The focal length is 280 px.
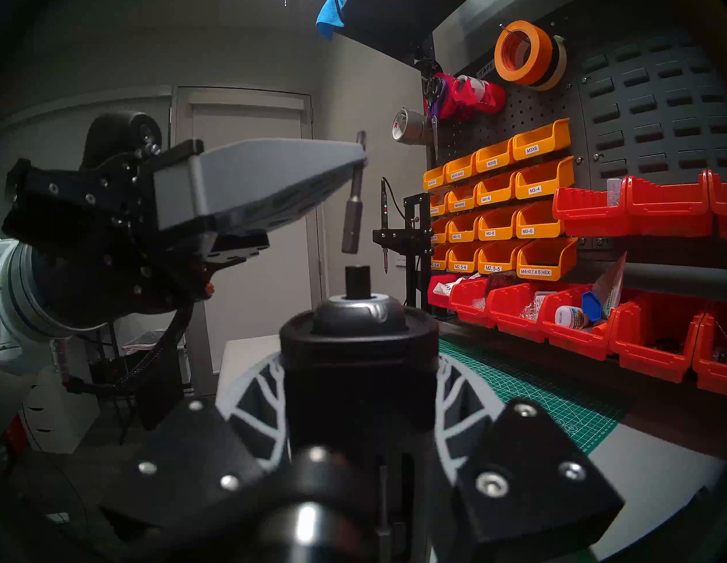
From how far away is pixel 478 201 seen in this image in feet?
2.00

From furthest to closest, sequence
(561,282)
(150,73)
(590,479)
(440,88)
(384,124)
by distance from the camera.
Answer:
(150,73) > (384,124) > (440,88) > (561,282) > (590,479)

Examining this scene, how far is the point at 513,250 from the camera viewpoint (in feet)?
1.93

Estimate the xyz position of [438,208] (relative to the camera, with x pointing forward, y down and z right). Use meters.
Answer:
(0.743, -0.194, 0.200)

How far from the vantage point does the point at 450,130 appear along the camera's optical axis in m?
0.76

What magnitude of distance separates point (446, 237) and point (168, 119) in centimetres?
227.5

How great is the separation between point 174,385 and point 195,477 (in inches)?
86.38

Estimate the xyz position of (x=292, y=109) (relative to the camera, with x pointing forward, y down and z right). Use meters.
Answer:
(2.170, -1.413, -0.581)

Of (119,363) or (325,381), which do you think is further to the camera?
(119,363)

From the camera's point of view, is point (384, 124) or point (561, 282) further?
point (384, 124)

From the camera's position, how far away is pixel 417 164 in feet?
3.63

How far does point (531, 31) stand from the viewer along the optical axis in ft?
1.25

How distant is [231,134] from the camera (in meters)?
2.02

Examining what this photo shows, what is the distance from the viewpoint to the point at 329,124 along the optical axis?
2.00 metres

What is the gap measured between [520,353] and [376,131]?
125.3 cm

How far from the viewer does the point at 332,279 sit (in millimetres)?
2240

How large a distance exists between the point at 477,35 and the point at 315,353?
42.23 inches

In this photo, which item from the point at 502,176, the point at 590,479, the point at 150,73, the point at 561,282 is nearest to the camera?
the point at 590,479

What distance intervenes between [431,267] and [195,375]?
213.1cm

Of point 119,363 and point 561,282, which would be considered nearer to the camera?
point 561,282

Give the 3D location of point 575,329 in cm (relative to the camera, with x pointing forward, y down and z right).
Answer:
(37.4, 7.0, 30.6)

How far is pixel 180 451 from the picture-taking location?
59 millimetres

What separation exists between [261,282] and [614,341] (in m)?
2.21
